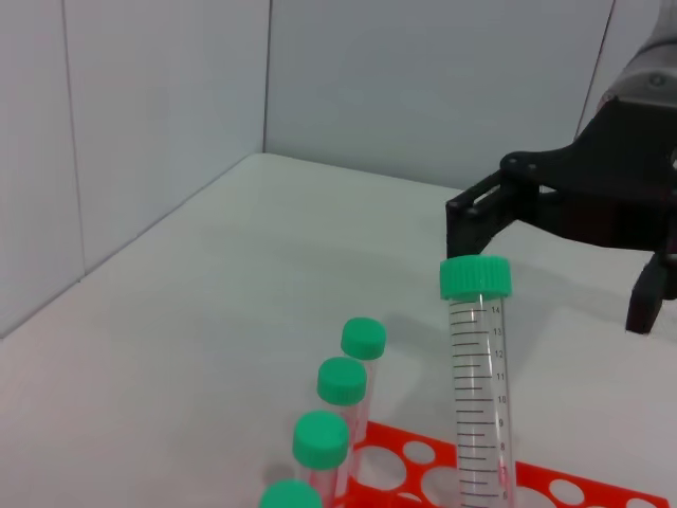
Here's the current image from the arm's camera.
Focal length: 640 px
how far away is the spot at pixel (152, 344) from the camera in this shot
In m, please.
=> That's 0.458 m.
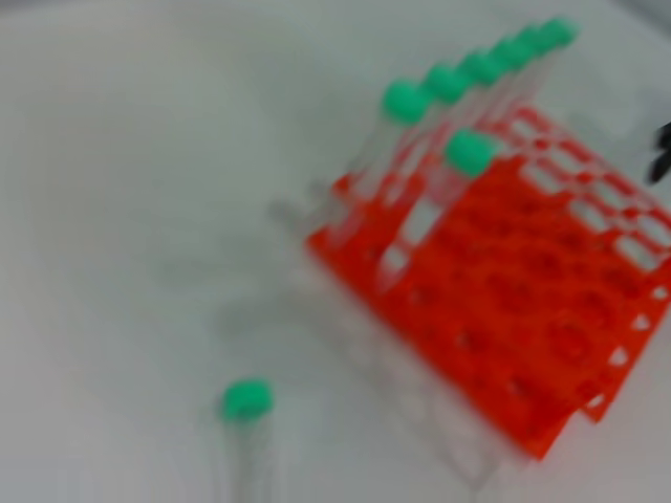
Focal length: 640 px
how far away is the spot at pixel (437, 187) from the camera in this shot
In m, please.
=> That's 0.288 m.
